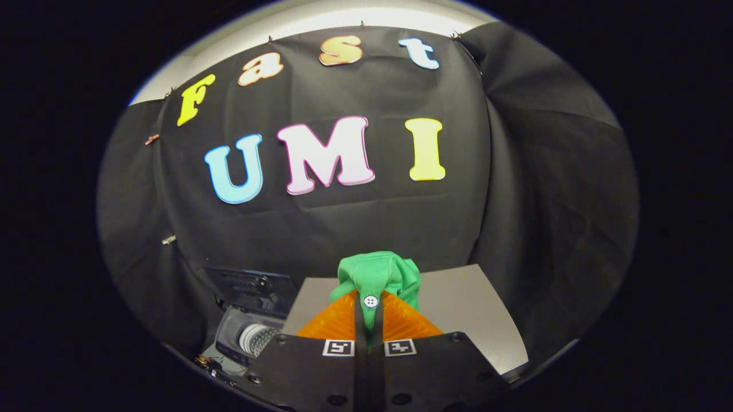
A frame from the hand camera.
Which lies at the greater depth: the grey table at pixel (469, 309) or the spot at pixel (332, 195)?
Seen from the camera, of the grey table at pixel (469, 309) and the spot at pixel (332, 195) the further one is the spot at pixel (332, 195).
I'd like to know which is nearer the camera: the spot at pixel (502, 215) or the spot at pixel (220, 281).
Between the spot at pixel (220, 281) and the spot at pixel (502, 215), the nearer to the camera turns out to be the spot at pixel (220, 281).
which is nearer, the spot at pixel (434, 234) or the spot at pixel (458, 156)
Between the spot at pixel (434, 234) and the spot at pixel (458, 156), the one that comes first in depth is the spot at pixel (458, 156).
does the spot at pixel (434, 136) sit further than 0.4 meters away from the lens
yes
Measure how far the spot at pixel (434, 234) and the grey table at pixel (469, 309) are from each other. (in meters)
The actual distance between the spot at pixel (434, 234) and the grey table at pixel (469, 309) is close to 0.617 meters.
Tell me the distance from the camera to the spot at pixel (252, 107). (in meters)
The picture puts the spot at pixel (252, 107) at a depth of 0.571 meters.
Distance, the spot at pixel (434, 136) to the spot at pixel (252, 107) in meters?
The distance separating the spot at pixel (434, 136) and the spot at pixel (252, 107) is roughly 0.819 meters.
